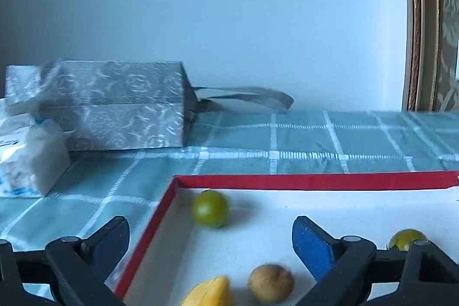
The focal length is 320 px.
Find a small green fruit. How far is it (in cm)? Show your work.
Pixel: (210, 209)
Endpoints: (191, 209), (229, 209)
Apparent span = 229 - 191 = 38 px
Physical span ≈ 3.3 cm
Distance from the camera = focal length · physical span / apparent span = 320 · 3.3 / 38 = 27.8 cm
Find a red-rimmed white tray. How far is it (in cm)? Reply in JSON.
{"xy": [302, 181], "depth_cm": 30.4}
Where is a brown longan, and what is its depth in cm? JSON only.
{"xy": [270, 283], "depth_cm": 20.1}
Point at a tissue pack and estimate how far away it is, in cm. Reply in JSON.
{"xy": [8, 159], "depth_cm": 32.6}
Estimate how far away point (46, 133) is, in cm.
37.1
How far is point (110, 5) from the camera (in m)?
0.680
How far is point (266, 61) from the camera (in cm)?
68.5
